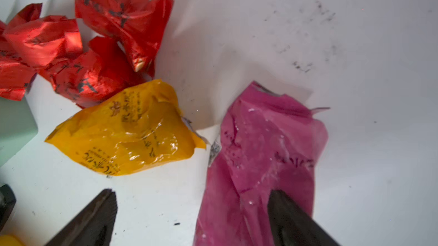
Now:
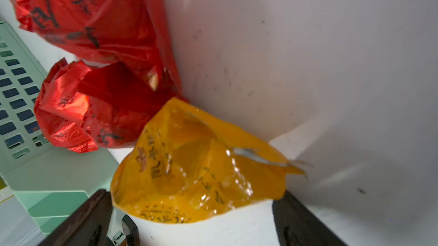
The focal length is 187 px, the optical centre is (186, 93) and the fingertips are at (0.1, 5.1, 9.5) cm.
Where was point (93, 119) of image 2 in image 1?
[69, 69]
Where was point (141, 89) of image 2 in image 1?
[124, 66]
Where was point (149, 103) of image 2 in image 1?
[128, 77]
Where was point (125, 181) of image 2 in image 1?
[92, 120]
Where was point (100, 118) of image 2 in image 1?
[91, 70]
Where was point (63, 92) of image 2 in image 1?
[42, 34]
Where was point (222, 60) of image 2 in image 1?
[184, 74]
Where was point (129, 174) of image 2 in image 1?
[99, 116]
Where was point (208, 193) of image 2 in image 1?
[145, 149]
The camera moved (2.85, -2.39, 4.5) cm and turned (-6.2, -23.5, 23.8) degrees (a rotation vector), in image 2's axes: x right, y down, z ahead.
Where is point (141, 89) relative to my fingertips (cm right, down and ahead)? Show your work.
Match in image 1: (124, 66)
Lens distortion: small
With the camera's turn undone = (124, 66) rotated by (6.2, 23.5, -23.8) degrees = (191, 58)
Disparity in x = 191 - 141 = 50 px
Pixels from centre = 191 - 186 = 5 px
Depth = (focal length · move right - pixels from centre · move ahead) / disparity = (187 · 2.85 - 5 · 4.5) / 50 = (532.95 - 22.5) / 50 = 510.45 / 50 = 10.2 cm
Right of the camera = (x - centre x) · depth / focal length = (141 - 186) · 10.2 / 187 = -2.5 cm
Down from the camera = (y - centre y) · depth / focal length = (89 - 93) · 10.2 / 187 = -0.2 cm
Offset = (right, down, depth) - fingertips = (-2.5, -0.2, 10.2) - (0.1, 5.1, 9.5) = (-2.6, -5.3, 0.7) cm
Would the fingertips close on that exact spot? no
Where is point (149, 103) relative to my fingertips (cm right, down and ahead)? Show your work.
Match in image 1: (128, 77)
Lens distortion: small
With the camera's turn undone = (128, 77) rotated by (6.2, 23.5, -23.8) degrees = (199, 66)
Disparity in x = 199 - 149 = 50 px
Pixels from centre = 199 - 186 = 13 px
Depth = (focal length · move right - pixels from centre · move ahead) / disparity = (187 · 2.85 - 13 · 4.5) / 50 = (532.95 - 58.5) / 50 = 474.45 / 50 = 9.5 cm
Right of the camera = (x - centre x) · depth / focal length = (149 - 186) · 9.5 / 187 = -1.9 cm
Down from the camera = (y - centre y) · depth / focal length = (103 - 93) · 9.5 / 187 = 0.5 cm
Offset = (right, down, depth) - fingertips = (-1.9, 0.5, 9.5) - (0.1, 5.1, 9.5) = (-2.0, -4.6, 0.0) cm
Would the fingertips close on that exact spot? no
